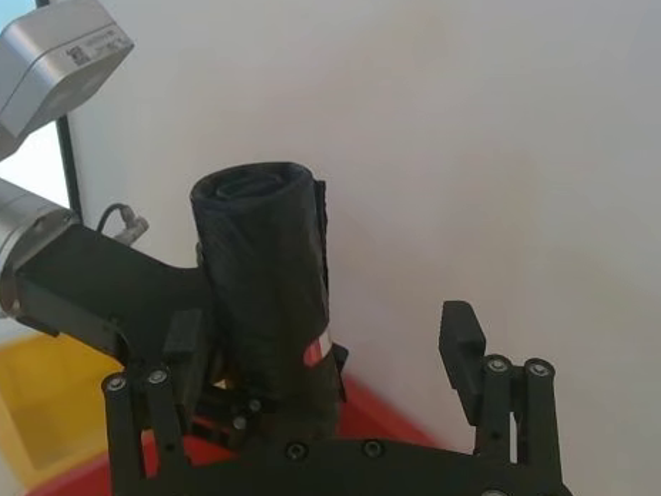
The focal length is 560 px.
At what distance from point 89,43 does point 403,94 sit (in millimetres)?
220

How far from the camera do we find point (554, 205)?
0.298 m

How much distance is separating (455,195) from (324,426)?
6.82 inches

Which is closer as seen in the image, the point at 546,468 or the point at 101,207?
the point at 546,468

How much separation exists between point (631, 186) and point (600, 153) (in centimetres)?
2.1

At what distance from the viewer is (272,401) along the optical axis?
0.711 ft

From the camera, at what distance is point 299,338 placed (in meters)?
0.205

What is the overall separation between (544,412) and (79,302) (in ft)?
0.608

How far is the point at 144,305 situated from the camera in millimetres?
237

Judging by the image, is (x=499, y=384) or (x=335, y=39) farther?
(x=335, y=39)

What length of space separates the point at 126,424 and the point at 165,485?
0.103 feet

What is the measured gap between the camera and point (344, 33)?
1.248ft

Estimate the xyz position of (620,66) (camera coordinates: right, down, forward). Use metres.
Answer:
(0.131, -0.082, 0.254)

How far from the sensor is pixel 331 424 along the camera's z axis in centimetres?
23.8

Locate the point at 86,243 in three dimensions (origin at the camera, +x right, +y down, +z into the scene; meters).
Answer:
(-0.116, -0.002, 0.259)

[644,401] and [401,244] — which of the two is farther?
[401,244]

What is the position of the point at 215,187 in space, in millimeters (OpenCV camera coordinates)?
(-39, -21, 190)

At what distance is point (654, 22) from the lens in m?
0.239

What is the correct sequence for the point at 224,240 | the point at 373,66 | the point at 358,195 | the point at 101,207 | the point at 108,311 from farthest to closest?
1. the point at 101,207
2. the point at 358,195
3. the point at 373,66
4. the point at 108,311
5. the point at 224,240

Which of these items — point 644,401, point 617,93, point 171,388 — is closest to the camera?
point 171,388

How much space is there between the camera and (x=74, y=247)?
25.5 centimetres

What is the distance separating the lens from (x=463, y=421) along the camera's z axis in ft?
1.287

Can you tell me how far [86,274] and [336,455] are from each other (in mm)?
174
